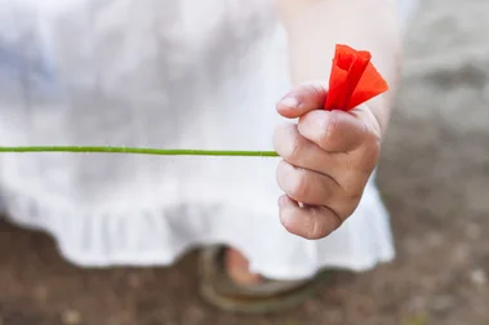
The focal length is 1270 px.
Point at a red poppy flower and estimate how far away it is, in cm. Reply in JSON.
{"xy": [352, 79], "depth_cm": 54.3}
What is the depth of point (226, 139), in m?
0.797
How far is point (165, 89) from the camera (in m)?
0.796
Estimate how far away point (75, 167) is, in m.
0.812
